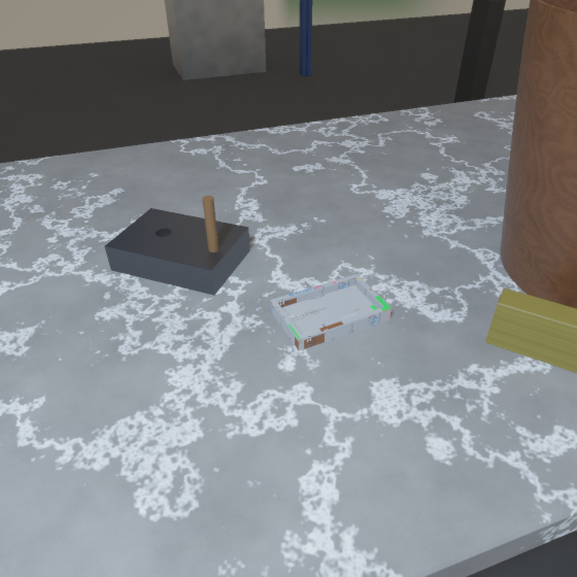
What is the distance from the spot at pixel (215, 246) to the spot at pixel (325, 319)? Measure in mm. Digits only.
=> 118
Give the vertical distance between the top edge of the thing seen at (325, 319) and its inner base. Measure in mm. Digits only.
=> 8
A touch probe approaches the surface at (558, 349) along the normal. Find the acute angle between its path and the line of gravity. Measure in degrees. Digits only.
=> 90
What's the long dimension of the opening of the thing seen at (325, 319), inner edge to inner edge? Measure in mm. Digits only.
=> 76
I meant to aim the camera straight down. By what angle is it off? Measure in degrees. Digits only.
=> 52
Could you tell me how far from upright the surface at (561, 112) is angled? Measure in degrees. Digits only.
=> 7
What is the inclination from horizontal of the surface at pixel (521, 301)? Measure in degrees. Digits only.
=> 0
